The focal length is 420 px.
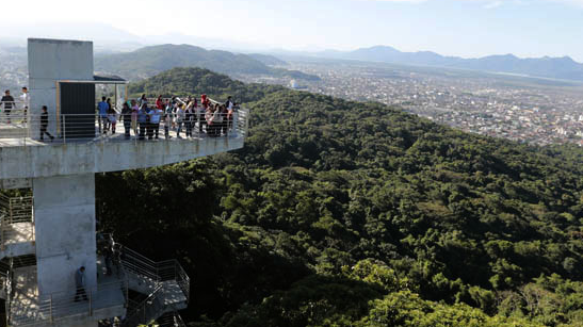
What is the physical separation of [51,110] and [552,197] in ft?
203

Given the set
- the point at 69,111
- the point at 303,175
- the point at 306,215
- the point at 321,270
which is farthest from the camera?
the point at 303,175

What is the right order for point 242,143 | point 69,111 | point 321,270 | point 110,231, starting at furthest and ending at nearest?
point 321,270
point 110,231
point 242,143
point 69,111

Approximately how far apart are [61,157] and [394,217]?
116ft

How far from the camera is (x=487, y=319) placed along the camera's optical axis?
641 inches

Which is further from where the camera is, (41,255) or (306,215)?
(306,215)

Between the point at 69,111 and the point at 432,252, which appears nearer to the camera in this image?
the point at 69,111

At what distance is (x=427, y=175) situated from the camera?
196 feet

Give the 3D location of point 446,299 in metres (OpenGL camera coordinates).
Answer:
(11.58, -10.17, -33.39)

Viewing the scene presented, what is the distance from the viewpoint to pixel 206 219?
2379 cm

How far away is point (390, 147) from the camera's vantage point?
69.9m

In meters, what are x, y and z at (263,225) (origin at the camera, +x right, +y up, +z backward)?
(-2.56, -5.43, -37.96)

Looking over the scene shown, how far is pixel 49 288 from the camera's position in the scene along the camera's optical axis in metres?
14.2

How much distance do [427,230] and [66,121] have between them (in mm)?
36249

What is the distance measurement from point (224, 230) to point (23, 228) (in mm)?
13874

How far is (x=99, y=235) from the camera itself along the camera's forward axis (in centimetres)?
1848

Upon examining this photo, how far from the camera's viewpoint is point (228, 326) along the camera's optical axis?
14.8m

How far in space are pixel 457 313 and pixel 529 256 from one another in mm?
28561

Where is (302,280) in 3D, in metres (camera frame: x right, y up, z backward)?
(0.43, -5.24, -19.53)

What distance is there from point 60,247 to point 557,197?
6205 centimetres

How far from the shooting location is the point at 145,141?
13752mm

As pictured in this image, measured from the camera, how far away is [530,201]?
5630cm

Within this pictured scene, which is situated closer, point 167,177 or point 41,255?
point 41,255
